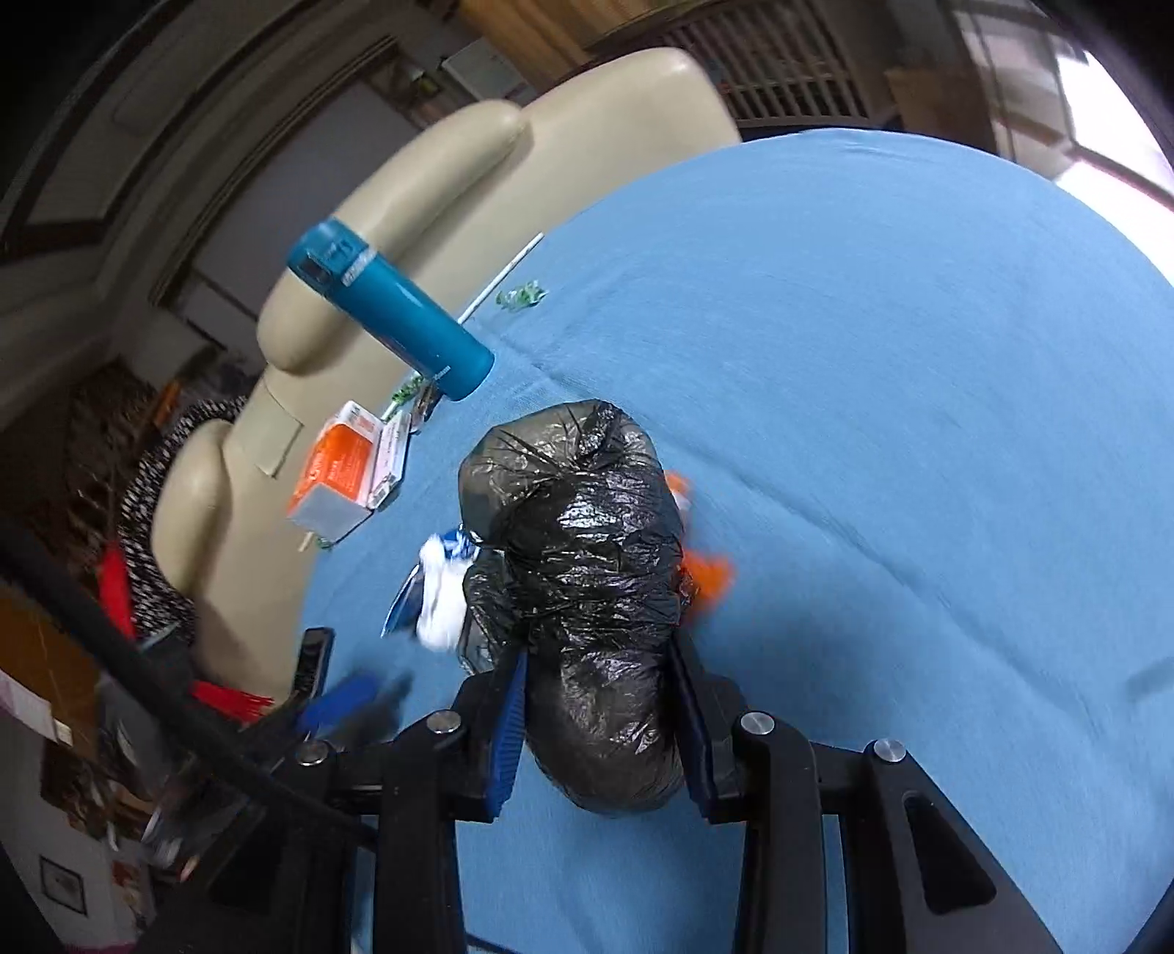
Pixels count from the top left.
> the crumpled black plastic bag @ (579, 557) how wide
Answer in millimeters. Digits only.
55
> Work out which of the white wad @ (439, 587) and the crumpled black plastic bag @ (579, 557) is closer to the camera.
crumpled black plastic bag
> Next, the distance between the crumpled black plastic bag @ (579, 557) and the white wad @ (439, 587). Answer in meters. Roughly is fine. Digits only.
0.15
